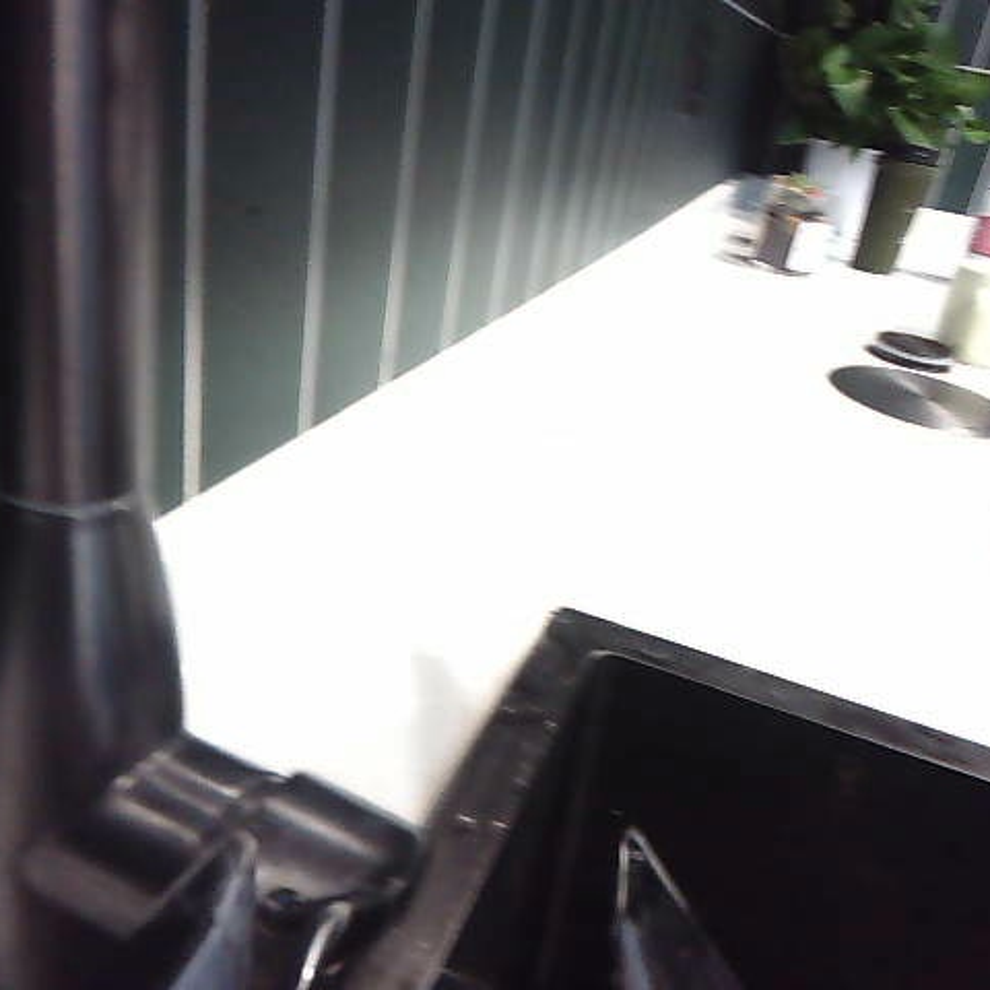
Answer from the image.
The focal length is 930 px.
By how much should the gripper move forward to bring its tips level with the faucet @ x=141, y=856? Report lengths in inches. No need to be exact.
2 in

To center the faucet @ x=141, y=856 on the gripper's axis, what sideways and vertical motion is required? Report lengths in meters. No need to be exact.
0.06 m left, 0.06 m down

